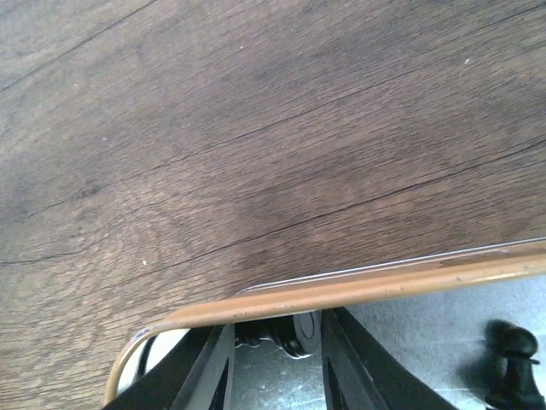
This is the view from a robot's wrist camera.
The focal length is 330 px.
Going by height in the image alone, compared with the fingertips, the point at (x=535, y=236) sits higher.
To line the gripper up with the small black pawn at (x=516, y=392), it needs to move 0.06 m to the right.
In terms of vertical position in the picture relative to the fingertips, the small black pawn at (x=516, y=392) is further down.
